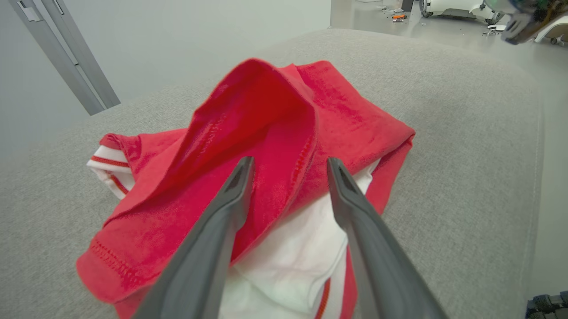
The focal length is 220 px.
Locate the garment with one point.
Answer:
(266, 110)

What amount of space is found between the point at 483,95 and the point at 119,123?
47.6cm

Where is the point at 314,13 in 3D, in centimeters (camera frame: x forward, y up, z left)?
(94.9, 61.4, -13.7)

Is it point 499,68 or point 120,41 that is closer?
point 499,68

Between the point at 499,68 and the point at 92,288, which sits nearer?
the point at 92,288

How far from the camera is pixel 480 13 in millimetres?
1749

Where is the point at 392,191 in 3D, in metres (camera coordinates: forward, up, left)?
(0.172, -0.032, -0.087)

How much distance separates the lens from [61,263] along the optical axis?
0.133 meters

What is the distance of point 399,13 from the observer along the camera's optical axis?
85.33 inches

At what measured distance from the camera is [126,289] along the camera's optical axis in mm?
99

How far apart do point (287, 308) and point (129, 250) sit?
87mm

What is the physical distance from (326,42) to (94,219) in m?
0.474

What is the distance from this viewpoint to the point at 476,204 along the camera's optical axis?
0.562 feet

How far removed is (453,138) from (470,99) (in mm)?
103

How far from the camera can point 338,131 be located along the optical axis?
0.165 m

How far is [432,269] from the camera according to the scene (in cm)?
13.6

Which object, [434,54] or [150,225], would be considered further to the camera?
[434,54]

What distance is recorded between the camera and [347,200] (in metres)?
0.080
